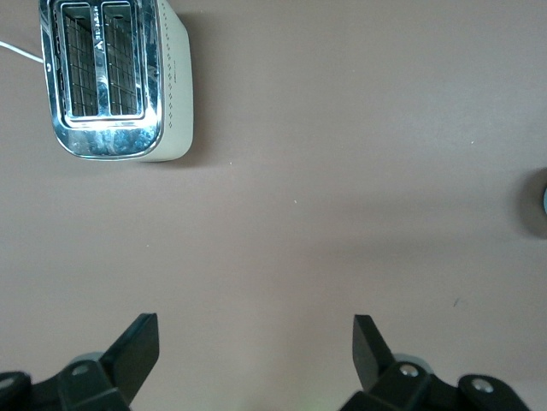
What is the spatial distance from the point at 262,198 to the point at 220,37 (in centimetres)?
29.8

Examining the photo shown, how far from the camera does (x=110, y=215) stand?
634 mm

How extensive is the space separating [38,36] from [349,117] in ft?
1.901

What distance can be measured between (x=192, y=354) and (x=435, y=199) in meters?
0.566

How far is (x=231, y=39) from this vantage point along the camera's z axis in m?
0.588

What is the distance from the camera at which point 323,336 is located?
661 mm

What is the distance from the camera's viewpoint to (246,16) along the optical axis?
583mm

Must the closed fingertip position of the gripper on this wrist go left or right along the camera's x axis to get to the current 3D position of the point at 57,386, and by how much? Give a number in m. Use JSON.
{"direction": "left", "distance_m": 0.057}

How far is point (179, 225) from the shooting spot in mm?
635

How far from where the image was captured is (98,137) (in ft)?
1.449

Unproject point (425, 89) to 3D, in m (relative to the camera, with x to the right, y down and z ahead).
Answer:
(0.269, -0.216, 0.595)

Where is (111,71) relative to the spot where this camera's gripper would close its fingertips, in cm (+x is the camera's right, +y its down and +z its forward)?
(-21.1, -24.7, 27.7)

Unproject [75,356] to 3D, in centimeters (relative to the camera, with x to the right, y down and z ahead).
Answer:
(-41.2, 30.3, 67.4)

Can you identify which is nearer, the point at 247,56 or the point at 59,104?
the point at 59,104

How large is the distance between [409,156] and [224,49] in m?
0.389

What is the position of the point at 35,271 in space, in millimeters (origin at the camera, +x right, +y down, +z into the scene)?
(-478, 122, 651)

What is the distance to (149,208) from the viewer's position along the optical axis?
631 millimetres

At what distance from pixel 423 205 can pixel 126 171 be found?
565 mm

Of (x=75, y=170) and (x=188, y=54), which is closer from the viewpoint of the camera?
(x=188, y=54)

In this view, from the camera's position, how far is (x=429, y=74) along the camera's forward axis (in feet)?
1.939

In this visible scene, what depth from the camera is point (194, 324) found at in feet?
2.170

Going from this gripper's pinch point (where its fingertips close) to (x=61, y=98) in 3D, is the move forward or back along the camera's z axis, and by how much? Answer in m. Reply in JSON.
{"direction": "forward", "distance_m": 0.276}

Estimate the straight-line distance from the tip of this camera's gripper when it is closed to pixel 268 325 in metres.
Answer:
0.524

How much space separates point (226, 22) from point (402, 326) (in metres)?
0.663

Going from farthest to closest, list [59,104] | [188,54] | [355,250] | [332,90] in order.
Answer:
[355,250] > [332,90] > [188,54] > [59,104]

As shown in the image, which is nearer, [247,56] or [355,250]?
[247,56]

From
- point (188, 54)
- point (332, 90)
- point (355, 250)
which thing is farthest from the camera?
point (355, 250)
